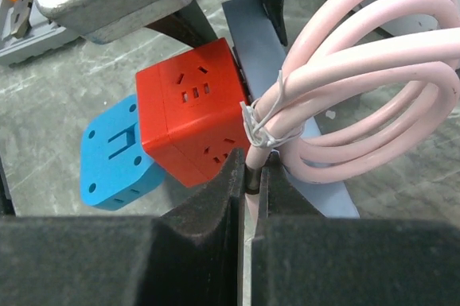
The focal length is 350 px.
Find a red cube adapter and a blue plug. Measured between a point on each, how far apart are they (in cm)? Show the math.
Red cube adapter: pixel (190, 88), depth: about 18.6 cm
Blue plug: pixel (122, 174), depth: about 20.0 cm
Gap in the image plane: about 6.5 cm
Depth gap = 20.0 - 18.6 = 1.4 cm
Straight-line distance = sqrt(gap in the image plane^2 + depth gap^2) = sqrt(6.5^2 + 1.4^2) = 6.6 cm
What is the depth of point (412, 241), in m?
0.032
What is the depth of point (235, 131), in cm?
18.1
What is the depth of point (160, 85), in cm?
19.2
